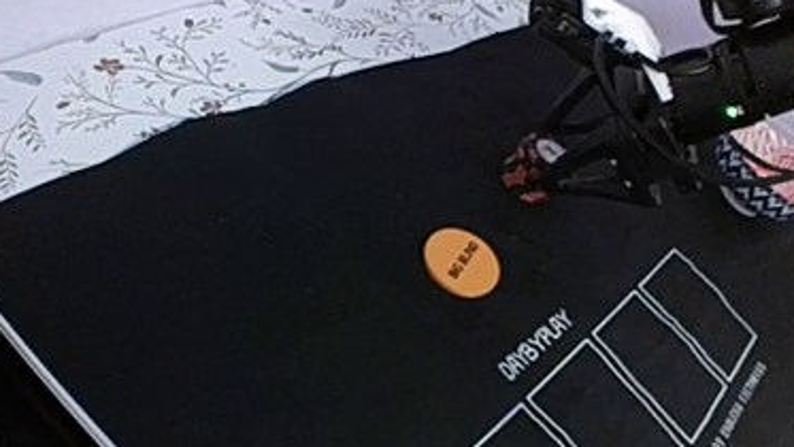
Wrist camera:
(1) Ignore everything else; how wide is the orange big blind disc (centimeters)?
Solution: 4.7 cm
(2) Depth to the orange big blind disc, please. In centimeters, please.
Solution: 43.2 cm
